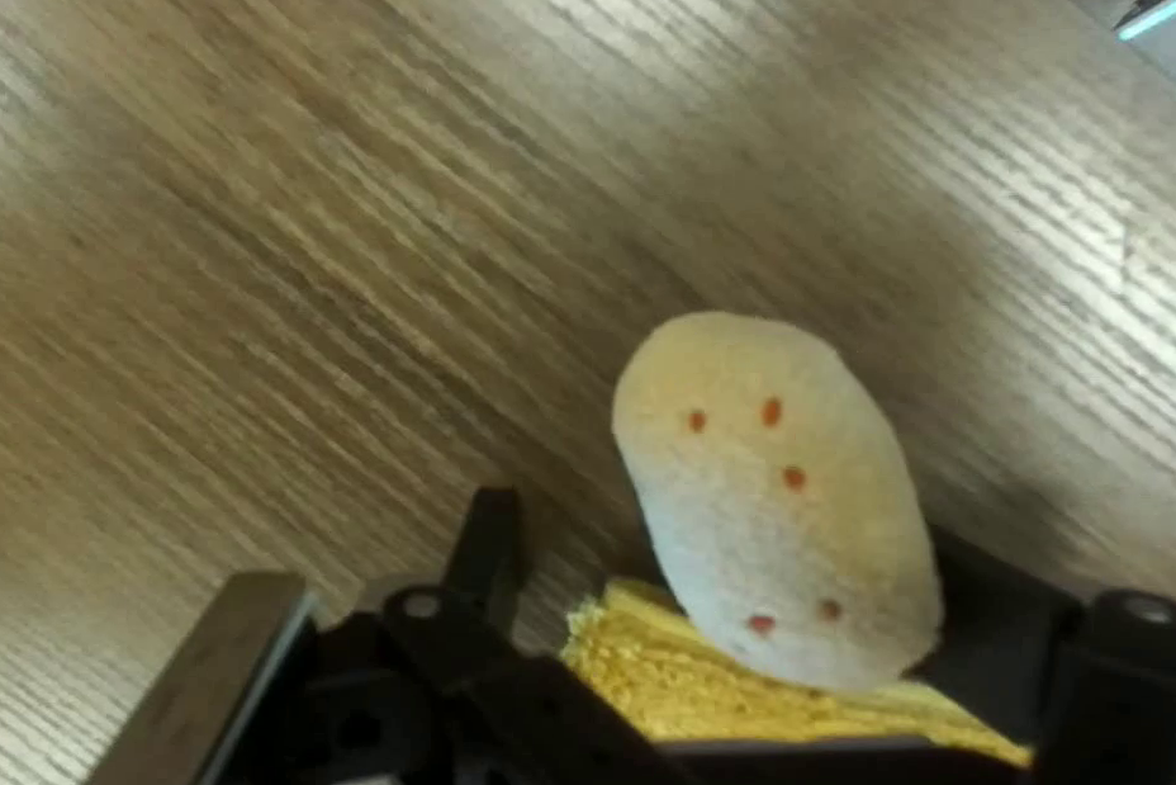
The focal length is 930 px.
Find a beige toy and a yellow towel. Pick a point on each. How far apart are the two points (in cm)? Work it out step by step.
Beige toy: at (752, 428), depth ≈ 12.8 cm
Yellow towel: at (690, 698), depth ≈ 15.2 cm
Offset across the image ≈ 4.4 cm
Depth offset = 15.2 − 12.8 = 2.4 cm
Distance = √(offset across the image² + depth offset²) = √(4.4² + 2.4²) = 5.0 cm
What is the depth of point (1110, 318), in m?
0.144
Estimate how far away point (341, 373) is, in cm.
16.1
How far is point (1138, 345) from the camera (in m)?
0.144
